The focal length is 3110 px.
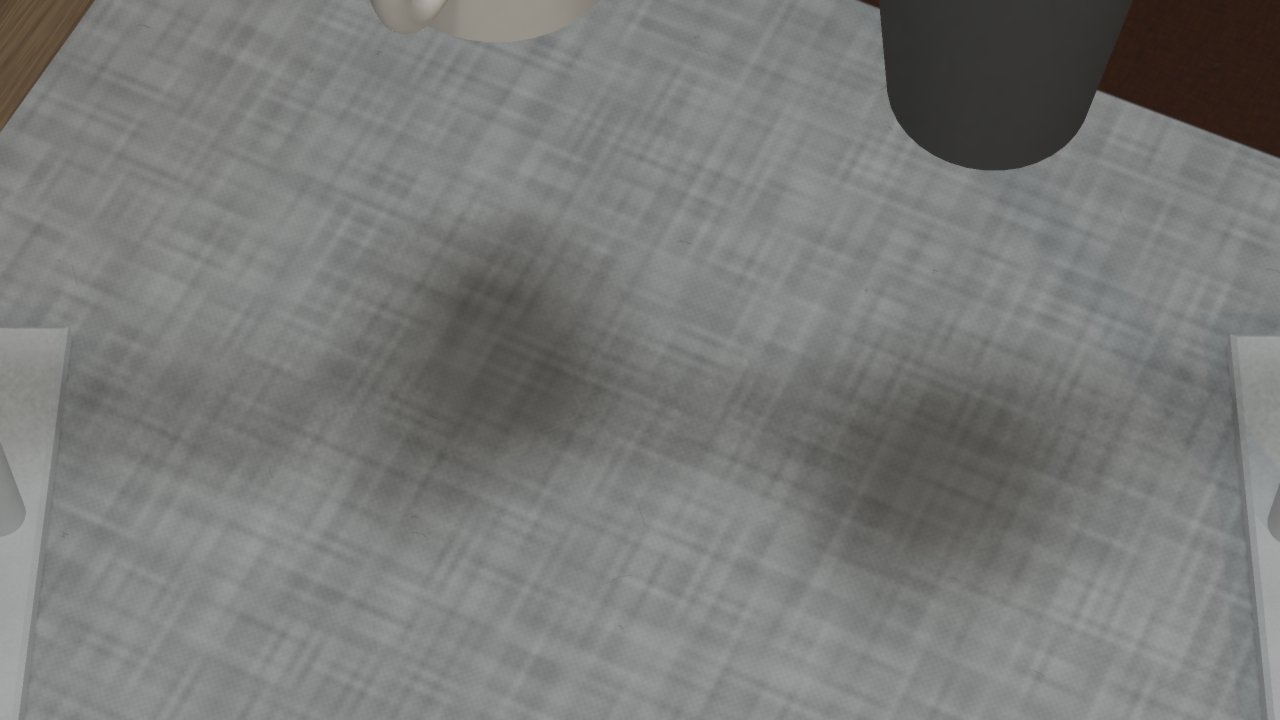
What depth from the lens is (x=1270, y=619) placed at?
1.083m

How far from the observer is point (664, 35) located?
1.231m

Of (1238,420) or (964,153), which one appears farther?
(1238,420)

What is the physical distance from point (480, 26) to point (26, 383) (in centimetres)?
35.6

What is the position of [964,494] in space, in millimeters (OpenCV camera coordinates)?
(117, 49, 1124)

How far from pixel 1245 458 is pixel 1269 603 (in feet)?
0.192

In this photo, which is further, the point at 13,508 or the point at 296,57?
the point at 296,57

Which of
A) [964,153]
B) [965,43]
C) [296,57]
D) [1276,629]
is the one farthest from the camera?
[296,57]

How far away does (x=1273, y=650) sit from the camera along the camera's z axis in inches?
42.41

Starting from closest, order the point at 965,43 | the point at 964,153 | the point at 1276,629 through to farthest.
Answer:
the point at 965,43
the point at 964,153
the point at 1276,629

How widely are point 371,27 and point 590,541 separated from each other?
0.809ft

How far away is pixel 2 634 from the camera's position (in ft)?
3.561

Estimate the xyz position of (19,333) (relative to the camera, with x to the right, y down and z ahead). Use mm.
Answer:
(-229, -10, 1149)

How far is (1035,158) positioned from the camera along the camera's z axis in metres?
0.836

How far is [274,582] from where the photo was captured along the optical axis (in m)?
1.108

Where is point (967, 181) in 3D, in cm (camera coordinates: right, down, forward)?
(12.6, -6.8, 119.4)

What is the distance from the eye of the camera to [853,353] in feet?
3.788

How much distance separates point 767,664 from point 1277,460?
199 millimetres

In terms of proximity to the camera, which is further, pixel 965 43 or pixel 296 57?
pixel 296 57

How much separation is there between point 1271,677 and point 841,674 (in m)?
0.148

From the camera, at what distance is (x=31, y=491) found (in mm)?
1114

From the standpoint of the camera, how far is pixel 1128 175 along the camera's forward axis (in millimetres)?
1194

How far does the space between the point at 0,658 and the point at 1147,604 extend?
0.402 m
